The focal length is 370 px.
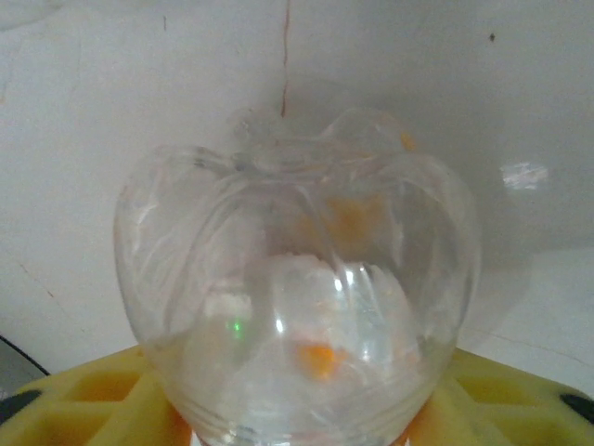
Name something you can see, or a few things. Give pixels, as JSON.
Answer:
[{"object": "bottle", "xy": [297, 279]}]

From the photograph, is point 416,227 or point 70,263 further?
point 70,263

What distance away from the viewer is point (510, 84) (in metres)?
0.075

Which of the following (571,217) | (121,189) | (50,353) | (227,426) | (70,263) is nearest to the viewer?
(227,426)

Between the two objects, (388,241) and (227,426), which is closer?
(227,426)

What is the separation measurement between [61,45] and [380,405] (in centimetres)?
11.2

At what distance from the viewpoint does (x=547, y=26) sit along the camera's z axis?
0.068m

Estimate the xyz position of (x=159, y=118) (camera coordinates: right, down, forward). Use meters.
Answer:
(-0.037, -0.028, 0.098)

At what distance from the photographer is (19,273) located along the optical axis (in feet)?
0.511

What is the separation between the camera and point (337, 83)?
82mm

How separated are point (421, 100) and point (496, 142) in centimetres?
1.9

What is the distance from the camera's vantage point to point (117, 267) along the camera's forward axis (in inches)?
5.17

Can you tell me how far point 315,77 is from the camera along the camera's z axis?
8.3 cm

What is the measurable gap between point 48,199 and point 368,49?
0.116 meters

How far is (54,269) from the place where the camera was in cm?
14.8

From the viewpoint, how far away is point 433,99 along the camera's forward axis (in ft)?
0.262

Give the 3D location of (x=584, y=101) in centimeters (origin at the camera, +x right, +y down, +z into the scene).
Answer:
(5.9, -2.5, 7.3)
